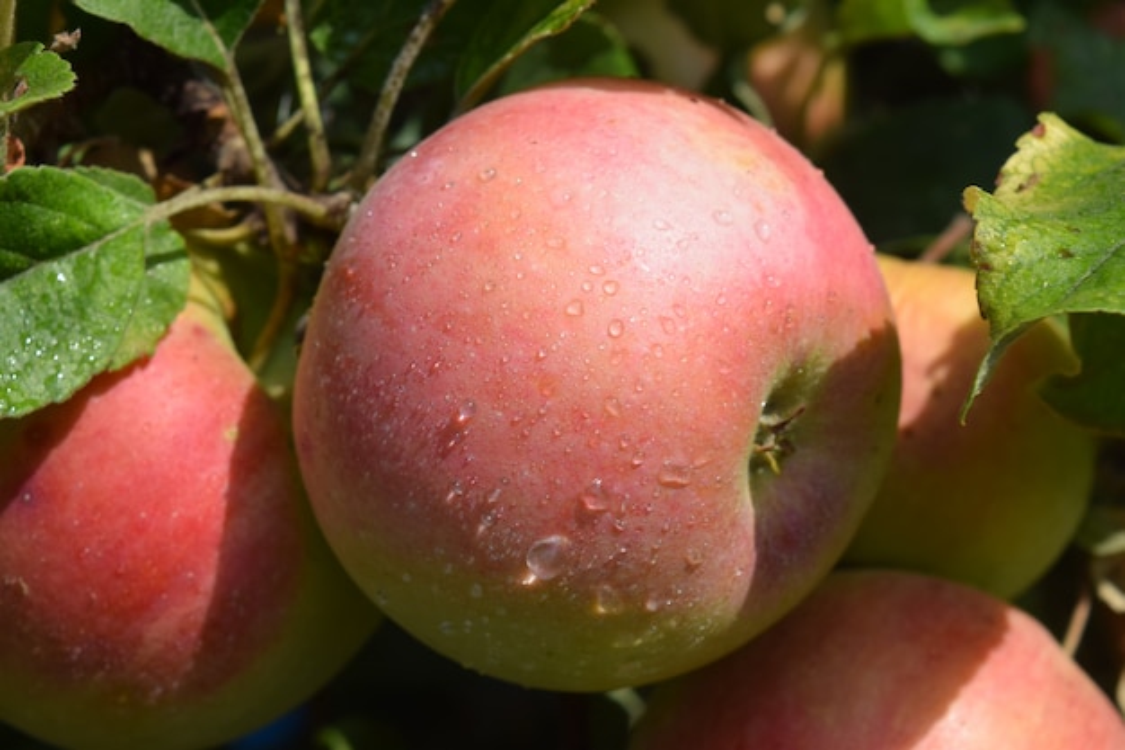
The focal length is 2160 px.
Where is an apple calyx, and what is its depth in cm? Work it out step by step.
Location: (773, 439)
Edges: (757, 472), (802, 403)
Size in pixels = √((802 − 757)² + (472 − 403)²) = 82 px
Actual size ≈ 1.0 cm
Depth = focal length × actual size / size in pixels = 2160 × 1.0 / 82 = 26.3 cm
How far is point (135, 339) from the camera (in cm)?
27.4
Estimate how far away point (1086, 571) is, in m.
0.34
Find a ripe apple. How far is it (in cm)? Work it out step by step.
Location: (595, 387)
Edges: (407, 625), (784, 144)
Size in pixels = √((784 − 407)² + (625 − 144)²) = 611 px
Actual size ≈ 7.3 cm
Depth = focal length × actual size / size in pixels = 2160 × 7.3 / 611 = 25.8 cm
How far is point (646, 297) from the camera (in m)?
0.25
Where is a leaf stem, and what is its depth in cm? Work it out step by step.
Location: (257, 195)
Edges: (150, 209), (347, 205)
Size in pixels = √((347 − 150)² + (209 − 205)²) = 197 px
Actual size ≈ 2.6 cm
Depth = focal length × actual size / size in pixels = 2160 × 2.6 / 197 = 28.5 cm
